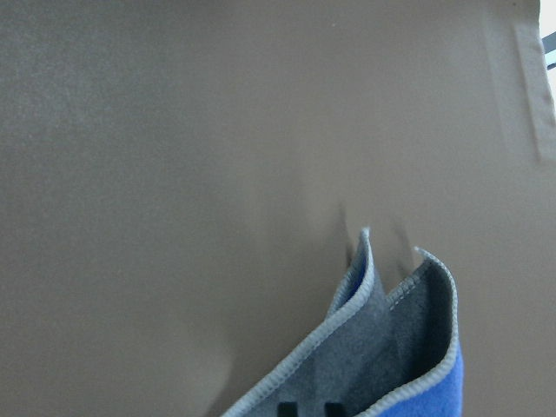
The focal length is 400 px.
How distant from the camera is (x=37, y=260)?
15.5 cm

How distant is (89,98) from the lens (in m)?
0.171

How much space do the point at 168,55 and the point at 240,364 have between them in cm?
14.6

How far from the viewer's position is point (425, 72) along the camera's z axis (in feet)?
0.839

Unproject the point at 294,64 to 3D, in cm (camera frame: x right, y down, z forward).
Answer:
(0.9, -7.7, 21.6)

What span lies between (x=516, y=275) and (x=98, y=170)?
25.9 centimetres

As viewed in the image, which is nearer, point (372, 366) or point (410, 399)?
point (410, 399)

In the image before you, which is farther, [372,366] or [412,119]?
[412,119]

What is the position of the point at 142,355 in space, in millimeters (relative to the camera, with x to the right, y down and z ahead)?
(-56, 61, 165)

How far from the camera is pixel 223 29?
20.2 centimetres

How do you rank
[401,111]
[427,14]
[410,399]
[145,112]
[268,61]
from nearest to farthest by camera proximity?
[410,399] → [145,112] → [268,61] → [401,111] → [427,14]

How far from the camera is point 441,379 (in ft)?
0.537

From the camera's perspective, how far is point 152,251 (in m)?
0.173

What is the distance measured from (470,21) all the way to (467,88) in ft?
0.171

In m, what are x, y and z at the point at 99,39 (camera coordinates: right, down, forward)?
(-0.079, -0.074, 0.176)

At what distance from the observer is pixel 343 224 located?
21.5 centimetres

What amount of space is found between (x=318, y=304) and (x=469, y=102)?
173mm

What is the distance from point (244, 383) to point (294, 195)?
0.092 meters

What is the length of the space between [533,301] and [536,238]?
4.4 cm

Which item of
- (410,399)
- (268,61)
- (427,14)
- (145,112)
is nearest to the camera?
(410,399)

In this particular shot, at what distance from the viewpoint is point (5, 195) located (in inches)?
6.05

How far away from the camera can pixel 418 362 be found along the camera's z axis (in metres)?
0.198
